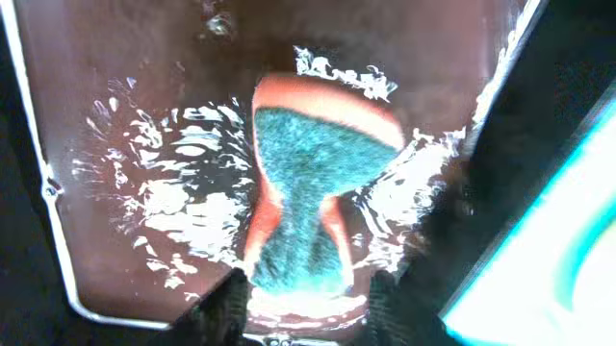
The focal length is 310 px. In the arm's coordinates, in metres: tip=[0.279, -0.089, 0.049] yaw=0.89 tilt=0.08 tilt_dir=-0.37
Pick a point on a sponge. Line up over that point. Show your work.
Sponge: pixel (308, 183)
Where the gripper would land: (304, 233)
Gap right in the image ~ 0.000 m
Gap up in the image ~ 0.023 m
Image right, in the arm's axes = (cos(yaw), sin(yaw)) = (cos(0.89), sin(0.89)) = (0.629, 0.777)
Image up, in the arm's axes = (-sin(yaw), cos(yaw)) = (-0.777, 0.629)
Move = gap right * image right + gap up * image up = 0.000 * (0.629, 0.777) + 0.023 * (-0.777, 0.629) = (-0.018, 0.014) m
Goal = tip + move = (0.279, -0.089) + (-0.018, 0.014) = (0.261, -0.075) m
Length of the move = sqrt((-0.018)**2 + 0.014**2) = 0.023 m
Lined up before the move (within 0.02 m)? 0.023 >= 0.02, so no
